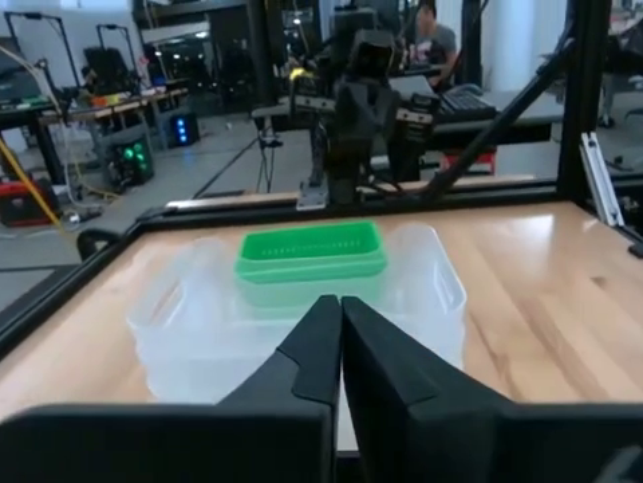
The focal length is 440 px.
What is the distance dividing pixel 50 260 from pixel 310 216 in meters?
2.689

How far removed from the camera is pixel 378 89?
1.693ft

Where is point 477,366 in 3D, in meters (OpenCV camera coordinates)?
(0.131, 0.106, 0.370)

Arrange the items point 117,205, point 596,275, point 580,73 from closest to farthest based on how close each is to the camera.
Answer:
point 596,275 → point 580,73 → point 117,205

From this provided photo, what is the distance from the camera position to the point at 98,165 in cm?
386.4

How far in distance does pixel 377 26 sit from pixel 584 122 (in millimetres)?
373

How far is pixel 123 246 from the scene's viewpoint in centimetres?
70.1

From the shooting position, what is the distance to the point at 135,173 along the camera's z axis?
3923 millimetres

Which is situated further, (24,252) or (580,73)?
(24,252)

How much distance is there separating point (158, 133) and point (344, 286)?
15.447 feet

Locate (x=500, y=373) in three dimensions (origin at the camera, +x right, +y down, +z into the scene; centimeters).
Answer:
(14.7, 10.9, 36.1)

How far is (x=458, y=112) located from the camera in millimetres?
1093

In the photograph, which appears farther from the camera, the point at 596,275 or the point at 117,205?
the point at 117,205

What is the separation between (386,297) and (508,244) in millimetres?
264

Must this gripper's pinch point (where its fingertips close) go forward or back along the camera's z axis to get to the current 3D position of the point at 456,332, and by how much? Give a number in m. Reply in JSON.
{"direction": "forward", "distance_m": 0.147}

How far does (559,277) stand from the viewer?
1.619 feet

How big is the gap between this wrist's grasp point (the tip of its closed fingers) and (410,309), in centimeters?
28.0

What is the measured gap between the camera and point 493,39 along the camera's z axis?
143.02 inches

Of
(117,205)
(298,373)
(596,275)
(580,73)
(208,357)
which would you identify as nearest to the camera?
(298,373)

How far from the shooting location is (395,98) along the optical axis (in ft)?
1.687

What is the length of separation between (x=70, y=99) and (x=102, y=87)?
35.9 cm

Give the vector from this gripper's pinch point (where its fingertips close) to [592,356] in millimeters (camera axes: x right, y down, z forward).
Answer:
(222, 76, 261)

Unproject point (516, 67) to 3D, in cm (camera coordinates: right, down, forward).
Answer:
(159.4, -142.1, 362.4)

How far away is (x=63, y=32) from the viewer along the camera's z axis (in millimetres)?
3777

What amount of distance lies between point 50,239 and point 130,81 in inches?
72.05

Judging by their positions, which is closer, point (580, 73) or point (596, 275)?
point (596, 275)

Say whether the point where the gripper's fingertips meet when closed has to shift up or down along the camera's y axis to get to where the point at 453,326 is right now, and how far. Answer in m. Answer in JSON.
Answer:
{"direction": "down", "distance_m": 0.029}
